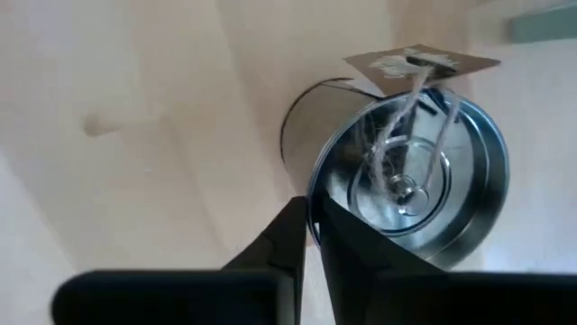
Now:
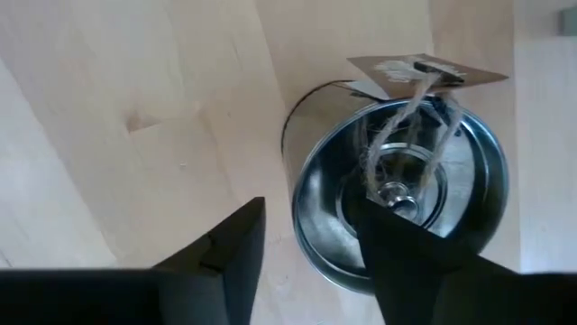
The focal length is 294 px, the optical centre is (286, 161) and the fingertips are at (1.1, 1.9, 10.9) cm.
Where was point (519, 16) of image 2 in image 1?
[473, 22]
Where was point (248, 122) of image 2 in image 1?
[215, 125]
